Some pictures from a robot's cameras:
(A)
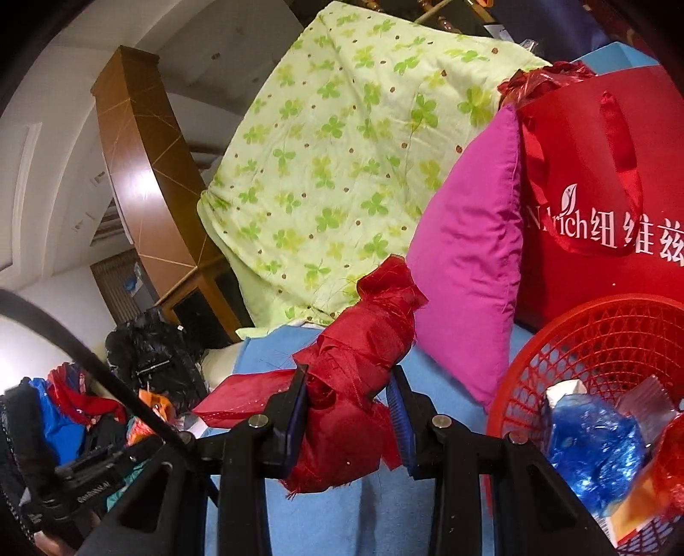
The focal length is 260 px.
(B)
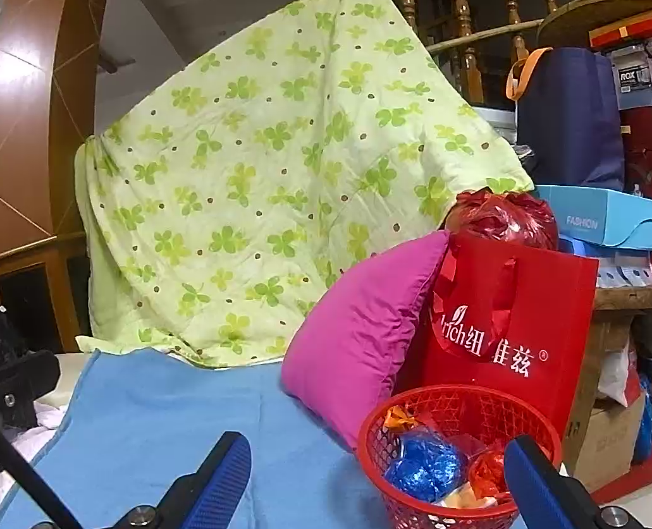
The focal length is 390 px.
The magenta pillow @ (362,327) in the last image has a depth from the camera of 25.2 inches.
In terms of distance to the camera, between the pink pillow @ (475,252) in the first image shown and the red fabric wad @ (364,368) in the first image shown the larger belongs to the pink pillow.
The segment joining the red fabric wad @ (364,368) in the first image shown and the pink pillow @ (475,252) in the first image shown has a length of 10.0 inches.
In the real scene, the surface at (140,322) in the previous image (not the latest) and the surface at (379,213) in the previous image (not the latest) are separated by 47.0 inches, point to point.
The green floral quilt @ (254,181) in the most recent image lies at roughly 51.5 inches from the camera.
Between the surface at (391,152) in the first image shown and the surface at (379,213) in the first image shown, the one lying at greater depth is the surface at (379,213) in the first image shown.
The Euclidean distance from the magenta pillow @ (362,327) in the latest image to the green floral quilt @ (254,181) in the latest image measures 32.7 inches.
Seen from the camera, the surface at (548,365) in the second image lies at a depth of 16.7 inches.
